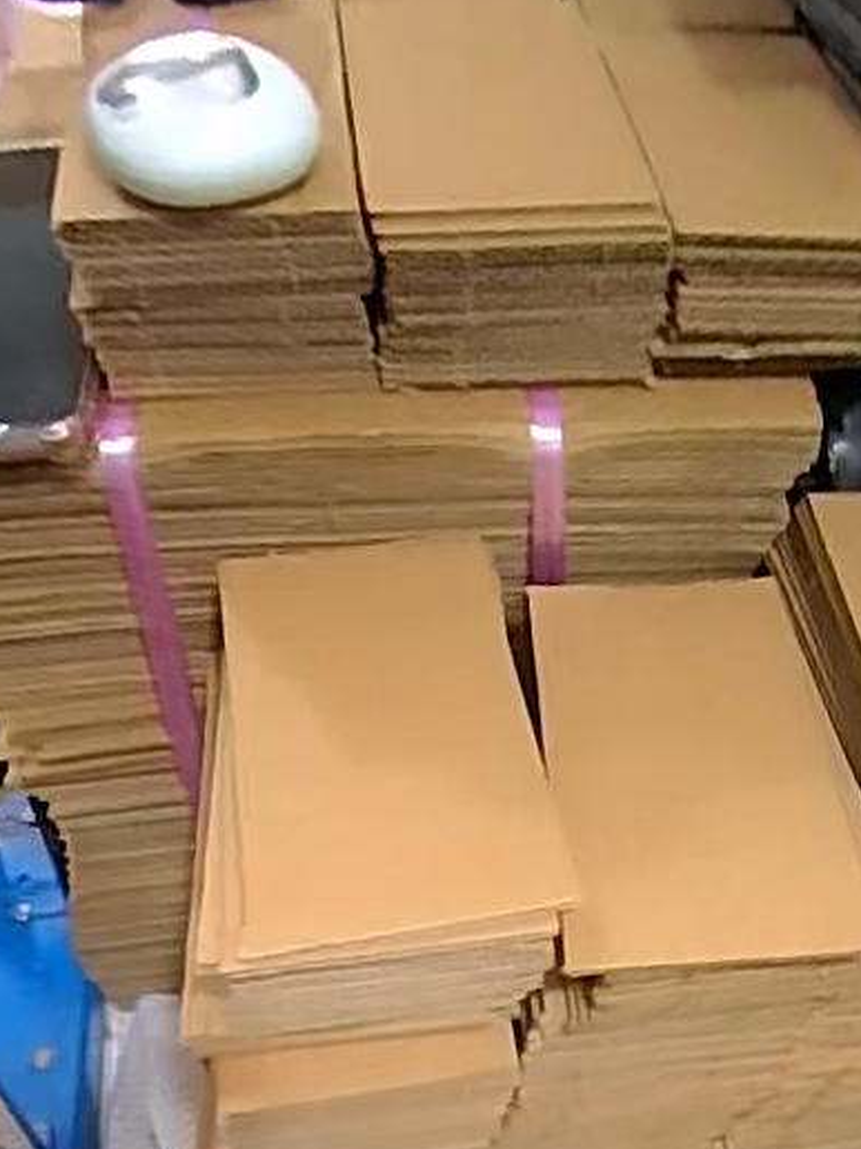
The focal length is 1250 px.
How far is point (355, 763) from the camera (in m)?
0.33
